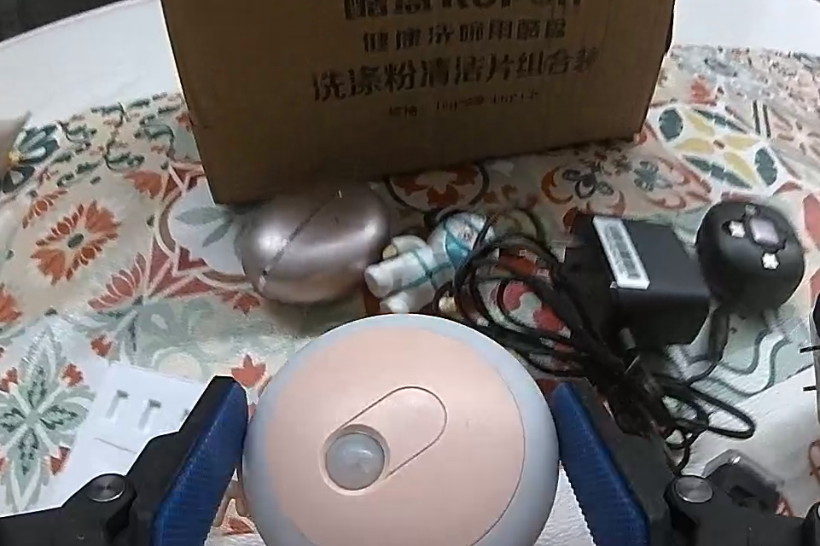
Please compare the cardboard box and the black adapter and say which is nearer to the camera. Format: JSON
Answer:
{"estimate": "black adapter"}
Edge to edge, how wide is the silver egg-shaped case in centimeters? A rough figure will do. Format: JSON
Answer:
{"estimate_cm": 6}
Who's closer to the camera, the round pink-and-grey dome light or the silver egg-shaped case? Format: JSON
Answer:
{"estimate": "round pink-and-grey dome light"}
how far the cardboard box at (x=422, y=21) from the black adapter at (x=648, y=273)
Report lengths in centimeters. A rough figure will do. Format: JSON
Answer:
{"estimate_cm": 13}
If I'm looking through this camera, how far away is the small figurine in centimeters? A rough figure will do. Format: JSON
Answer:
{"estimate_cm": 19}
